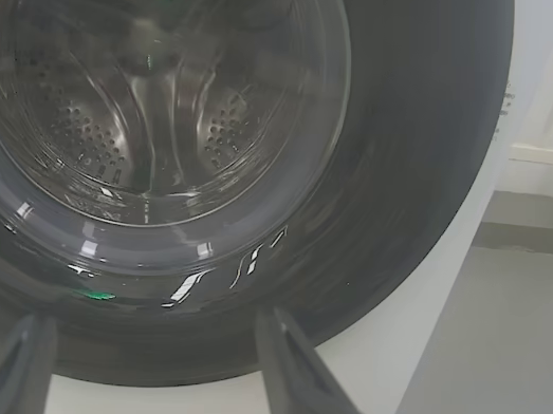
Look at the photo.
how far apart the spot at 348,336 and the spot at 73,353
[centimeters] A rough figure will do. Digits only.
25

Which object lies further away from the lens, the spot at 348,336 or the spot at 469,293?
spot at 469,293

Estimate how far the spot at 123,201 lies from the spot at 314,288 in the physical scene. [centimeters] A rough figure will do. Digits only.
18

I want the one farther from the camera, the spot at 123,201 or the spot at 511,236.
spot at 511,236

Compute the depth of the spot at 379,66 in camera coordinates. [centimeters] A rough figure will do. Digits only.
38

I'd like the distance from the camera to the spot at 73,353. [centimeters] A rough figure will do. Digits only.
40

